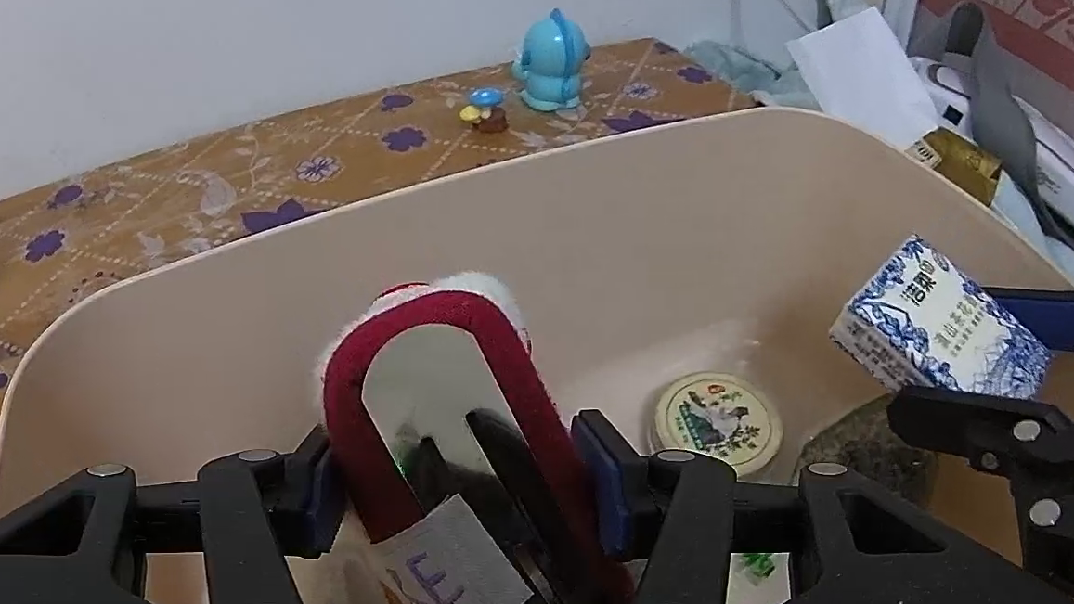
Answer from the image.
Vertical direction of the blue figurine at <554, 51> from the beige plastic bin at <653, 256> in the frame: up
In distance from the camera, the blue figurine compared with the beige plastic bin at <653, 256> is farther.
